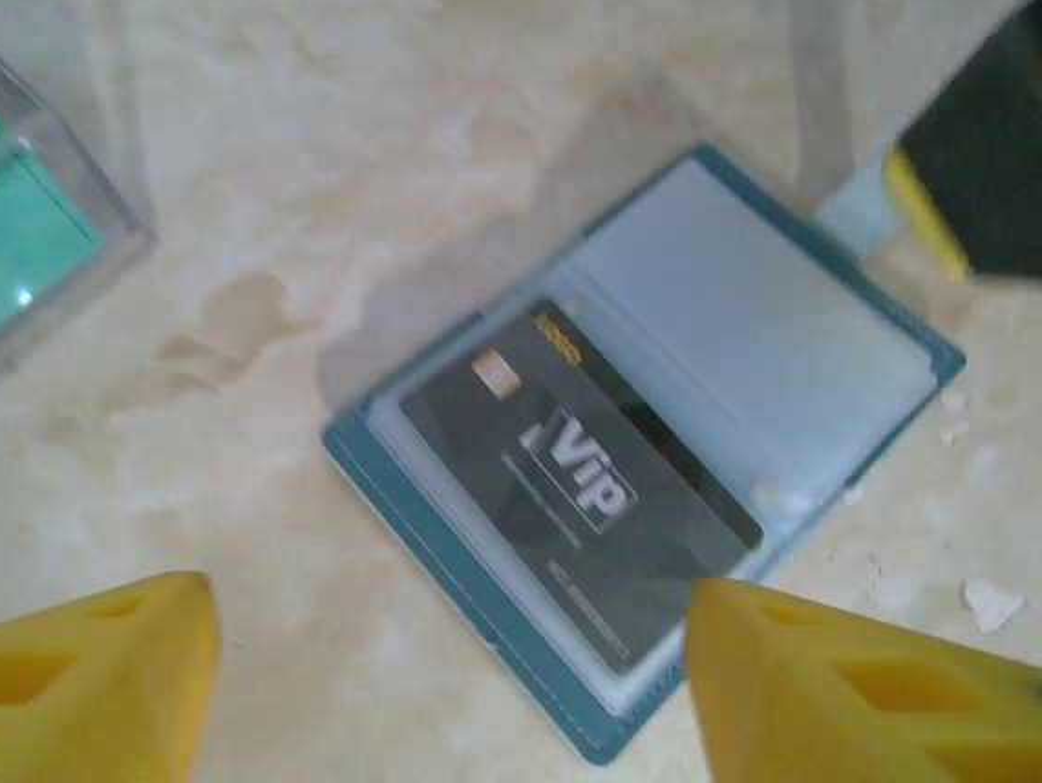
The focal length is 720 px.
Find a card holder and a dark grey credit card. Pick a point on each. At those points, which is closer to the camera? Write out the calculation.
Card holder: pixel (699, 280), depth: about 21.3 cm
Dark grey credit card: pixel (609, 509), depth: about 18.1 cm
Depths: 18.1 < 21.3
Closer to the camera: dark grey credit card
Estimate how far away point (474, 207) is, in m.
0.23
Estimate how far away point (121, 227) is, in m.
0.20
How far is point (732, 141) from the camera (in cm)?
24.7
